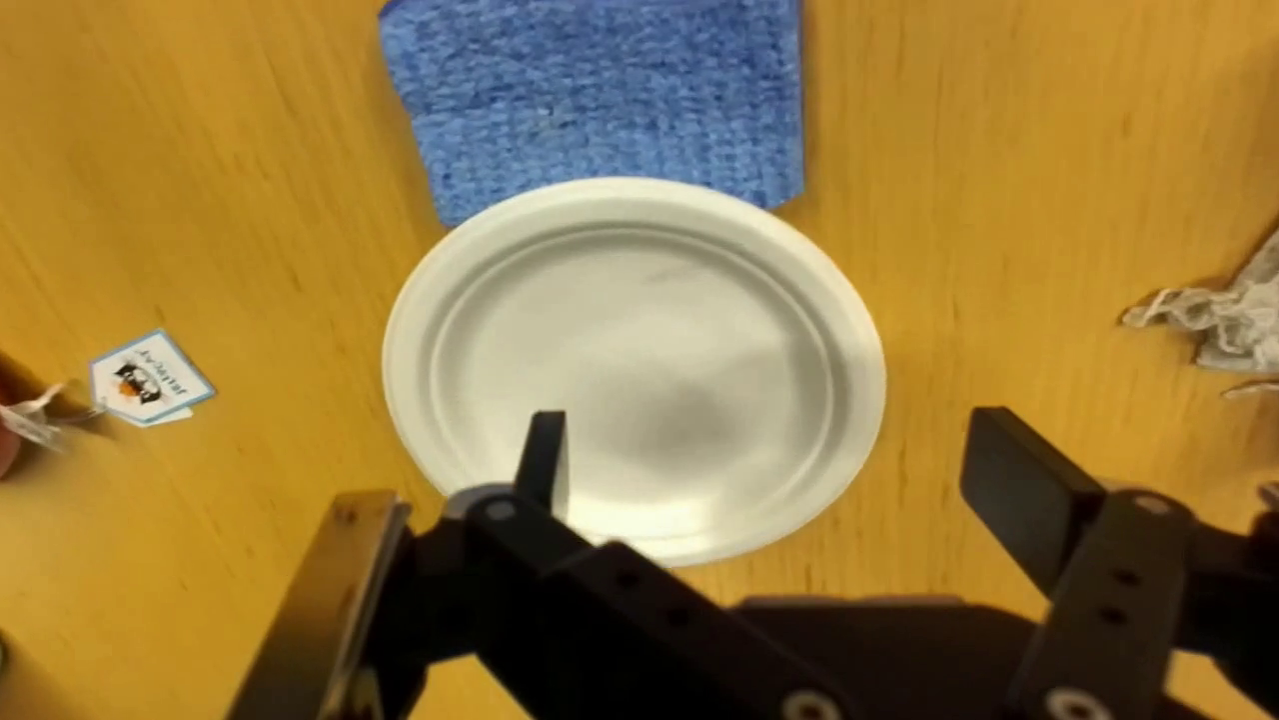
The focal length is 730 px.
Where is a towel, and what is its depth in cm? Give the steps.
Position in the image: (562, 91)
Endpoints: (408, 112), (801, 100)
Span in pixels = √((801 - 408)² + (112 - 100)²) = 393 px
Physical span ≈ 11.0 cm
Distance = focal length · physical span / span in pixels = 730 · 11.0 / 393 = 20.4 cm
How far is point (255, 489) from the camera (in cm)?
32.3
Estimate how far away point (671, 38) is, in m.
0.193
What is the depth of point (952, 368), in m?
0.254
